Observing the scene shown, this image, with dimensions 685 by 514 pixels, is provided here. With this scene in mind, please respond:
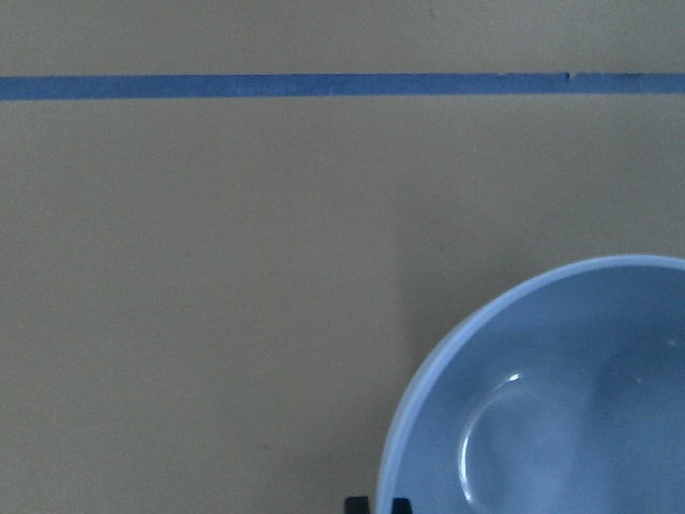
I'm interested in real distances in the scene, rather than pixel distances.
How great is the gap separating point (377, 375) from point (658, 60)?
193mm

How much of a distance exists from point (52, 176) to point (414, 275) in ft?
0.501

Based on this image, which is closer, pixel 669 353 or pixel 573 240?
pixel 669 353

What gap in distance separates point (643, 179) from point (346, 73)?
141mm

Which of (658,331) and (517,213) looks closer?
(658,331)

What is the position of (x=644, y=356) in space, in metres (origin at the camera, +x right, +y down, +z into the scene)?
(0.119, 0.038, 0.195)

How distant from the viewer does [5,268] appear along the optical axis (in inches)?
7.67

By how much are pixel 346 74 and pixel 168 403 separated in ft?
0.507

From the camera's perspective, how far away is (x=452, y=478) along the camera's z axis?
19.5 centimetres

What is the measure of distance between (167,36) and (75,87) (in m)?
0.043

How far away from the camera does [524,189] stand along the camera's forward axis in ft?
0.712

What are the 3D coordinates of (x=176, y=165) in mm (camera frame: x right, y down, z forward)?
(-68, -38, 204)

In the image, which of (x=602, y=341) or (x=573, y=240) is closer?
(x=602, y=341)

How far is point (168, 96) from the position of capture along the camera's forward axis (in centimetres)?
20.6

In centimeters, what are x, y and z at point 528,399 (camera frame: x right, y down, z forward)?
(7.5, 5.7, 20.1)

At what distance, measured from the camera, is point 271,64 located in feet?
0.693

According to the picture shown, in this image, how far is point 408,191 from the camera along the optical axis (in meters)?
0.212

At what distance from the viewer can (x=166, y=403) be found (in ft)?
0.644

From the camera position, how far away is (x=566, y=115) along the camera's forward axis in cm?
22.2

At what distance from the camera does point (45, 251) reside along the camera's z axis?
19.7 centimetres

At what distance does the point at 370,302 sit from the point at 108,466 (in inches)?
4.76
